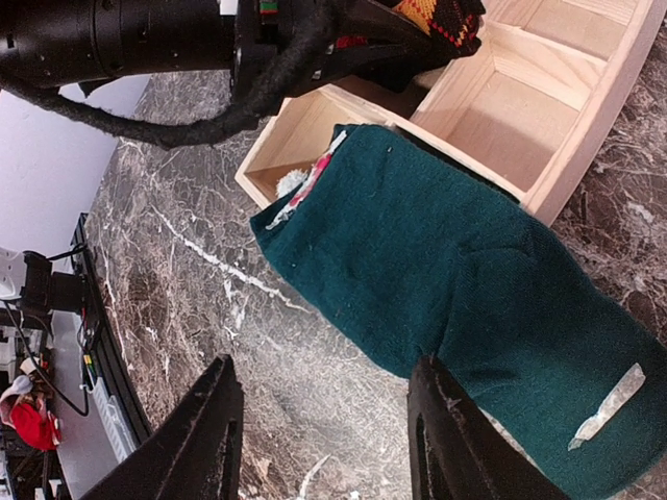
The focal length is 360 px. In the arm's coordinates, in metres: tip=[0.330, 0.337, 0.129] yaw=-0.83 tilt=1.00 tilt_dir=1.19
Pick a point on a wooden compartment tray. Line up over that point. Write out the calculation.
Wooden compartment tray: pixel (522, 111)
Going straight down, the gripper lands at: (452, 354)
Error right in the picture ≈ 0.057 m
Error up in the picture ≈ 0.127 m
Picture right, in the arm's axes = (cos(yaw), sin(yaw)) = (cos(-0.83), sin(-0.83)) = (0.675, -0.738)
Picture up, in the arm's axes = (-sin(yaw), cos(yaw)) = (0.738, 0.675)
Move = error right * picture right + error up * picture up = 0.057 * (0.675, -0.738) + 0.127 * (0.738, 0.675) = (0.132, 0.044) m
New position = tip + move = (0.330, 0.337) + (0.132, 0.044) = (0.462, 0.381) m
Distance to move = sqrt(0.132^2 + 0.044^2) = 0.139 m
Already lined up (within 0.02 m)? 0.139 >= 0.02, so no
